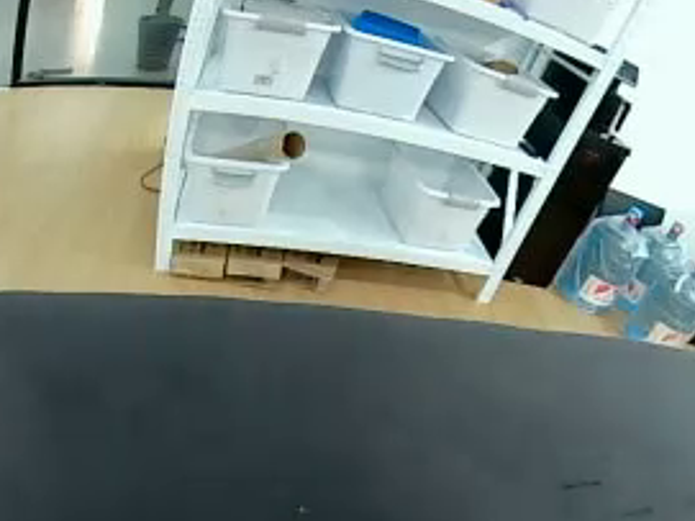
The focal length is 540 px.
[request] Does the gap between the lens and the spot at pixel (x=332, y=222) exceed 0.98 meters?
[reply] yes
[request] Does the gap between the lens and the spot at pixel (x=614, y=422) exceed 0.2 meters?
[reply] yes
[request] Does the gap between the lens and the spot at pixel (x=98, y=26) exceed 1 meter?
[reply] yes
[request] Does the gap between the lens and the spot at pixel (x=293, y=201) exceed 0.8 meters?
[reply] yes
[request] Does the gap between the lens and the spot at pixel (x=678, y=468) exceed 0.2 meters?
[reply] yes
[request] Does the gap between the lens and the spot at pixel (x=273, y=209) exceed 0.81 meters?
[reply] yes
